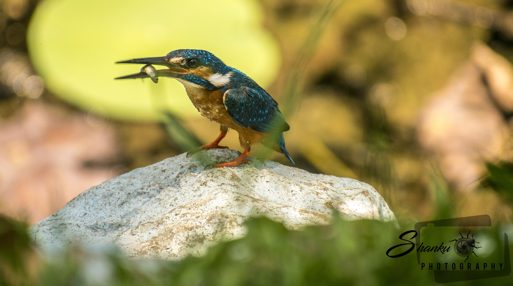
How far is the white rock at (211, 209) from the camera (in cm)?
636.2
